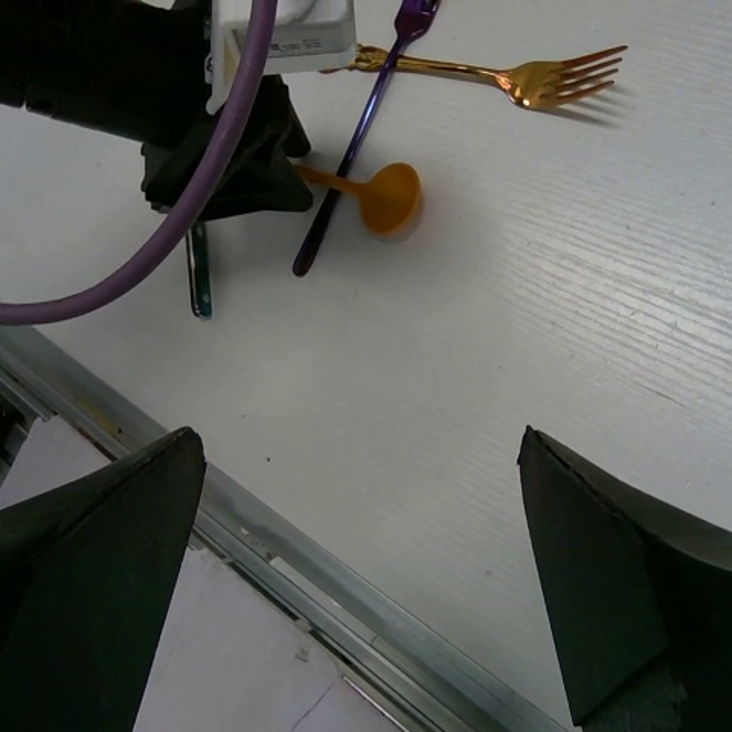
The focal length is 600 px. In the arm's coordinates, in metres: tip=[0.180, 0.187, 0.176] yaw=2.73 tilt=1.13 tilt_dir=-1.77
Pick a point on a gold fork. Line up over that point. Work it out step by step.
Gold fork: at (536, 84)
Spot straight below the gripper: (507, 467)
Offset right in the image ≈ 0.023 m
Offset up in the image ≈ 0.201 m
Image right, in the arm's axes = (cos(yaw), sin(yaw)) = (cos(2.73), sin(2.73)) = (-0.916, 0.400)
Image up, in the arm's axes = (-sin(yaw), cos(yaw)) = (-0.400, -0.916)
Move = offset right × image right + offset up × image up = 0.023 × (-0.916, 0.400) + 0.201 × (-0.400, -0.916) = (-0.101, -0.175) m
Target = tip + move = (0.180, 0.187) + (-0.101, -0.175) = (0.079, 0.012) m
Length of the move = √((-0.101)² + (-0.175)²) = 0.202 m
Lined up before the move (within 0.02 m)? 0.202 ≥ 0.02, so no
